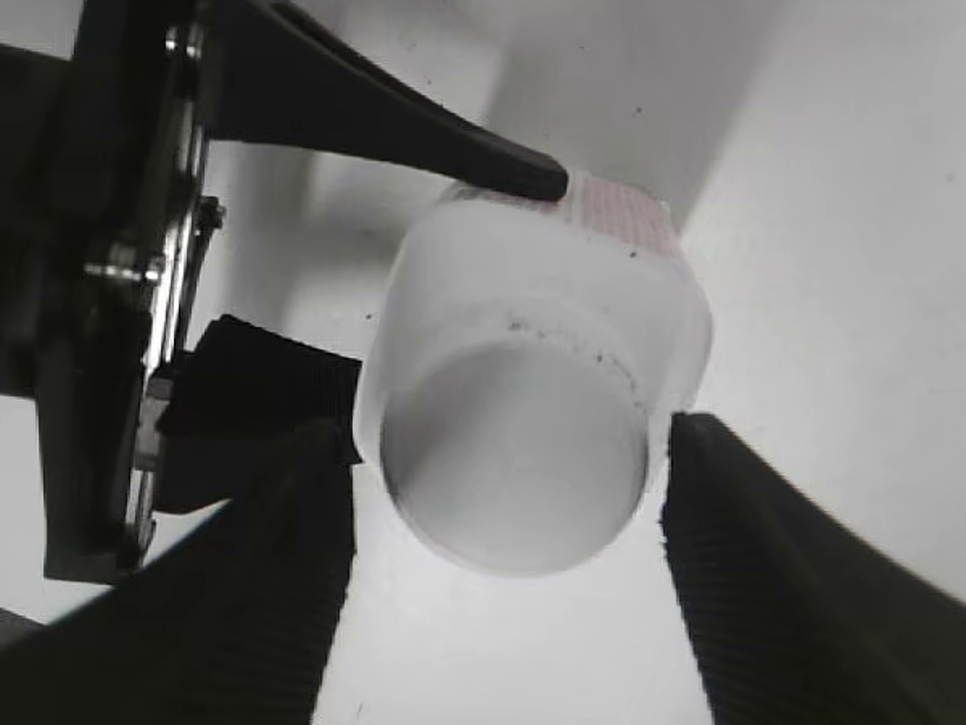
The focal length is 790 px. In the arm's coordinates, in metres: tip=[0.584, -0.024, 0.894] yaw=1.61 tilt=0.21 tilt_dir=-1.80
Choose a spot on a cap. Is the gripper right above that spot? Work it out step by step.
Cap: at (512, 456)
Going straight down, the gripper lands at: (511, 475)
Offset right in the image ~ 0.001 m
Offset up in the image ~ 0.009 m
Image right, in the arm's axes = (cos(yaw), sin(yaw)) = (cos(1.61), sin(1.61)) = (-0.039, 0.999)
Image up, in the arm's axes = (-sin(yaw), cos(yaw)) = (-0.999, -0.039)
Move = offset right * image right + offset up * image up = 0.001 * (-0.039, 0.999) + 0.009 * (-0.999, -0.039) = (-0.009, 0.001) m
Goal = tip + move = (0.584, -0.024) + (-0.009, 0.001) = (0.575, -0.023) m
Length of the move = sqrt((-0.009)**2 + 0.001**2) = 0.009 m
Lined up (within 0.02 m)? 0.009 < 0.02, so yes
